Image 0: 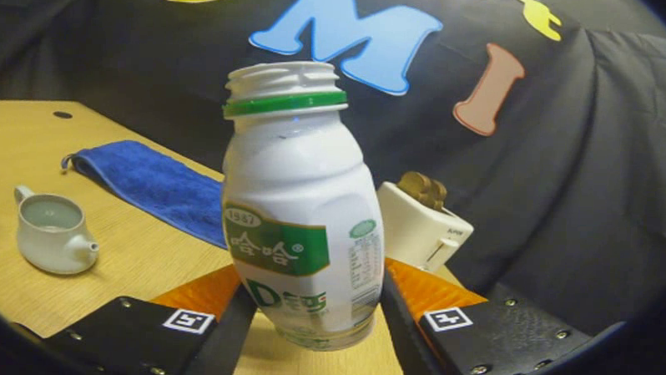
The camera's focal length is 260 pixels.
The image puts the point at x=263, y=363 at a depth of 15 cm.
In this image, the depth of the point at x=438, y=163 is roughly 54 cm.
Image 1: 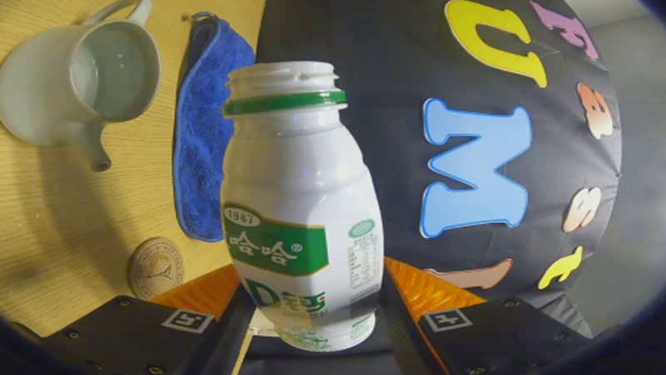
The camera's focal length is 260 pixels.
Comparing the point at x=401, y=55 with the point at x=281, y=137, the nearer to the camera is the point at x=281, y=137.
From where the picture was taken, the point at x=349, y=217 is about 8 cm away.
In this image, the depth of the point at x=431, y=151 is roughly 50 cm.
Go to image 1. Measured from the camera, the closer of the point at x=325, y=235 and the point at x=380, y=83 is the point at x=325, y=235.
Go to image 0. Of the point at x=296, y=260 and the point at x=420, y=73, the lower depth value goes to the point at x=296, y=260.
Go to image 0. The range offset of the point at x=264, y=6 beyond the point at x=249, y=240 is 29 cm.
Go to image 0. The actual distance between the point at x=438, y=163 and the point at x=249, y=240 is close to 54 cm.
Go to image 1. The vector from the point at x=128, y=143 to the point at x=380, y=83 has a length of 47 cm.
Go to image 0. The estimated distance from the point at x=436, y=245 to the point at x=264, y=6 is 60 cm.
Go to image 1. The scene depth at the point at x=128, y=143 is 14 cm.
